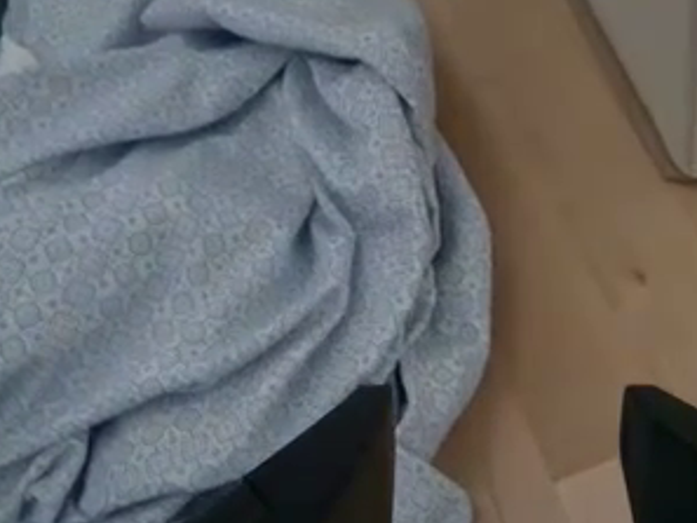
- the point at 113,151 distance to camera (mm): 290
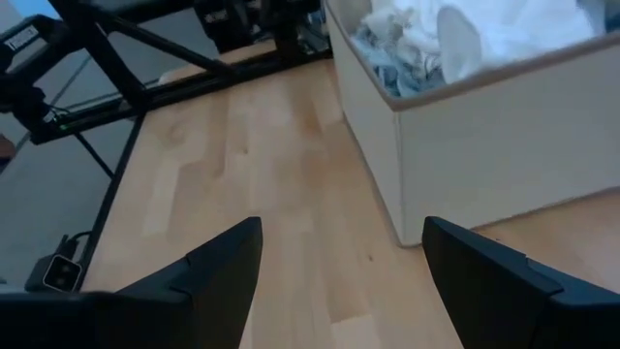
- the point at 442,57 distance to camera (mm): 250
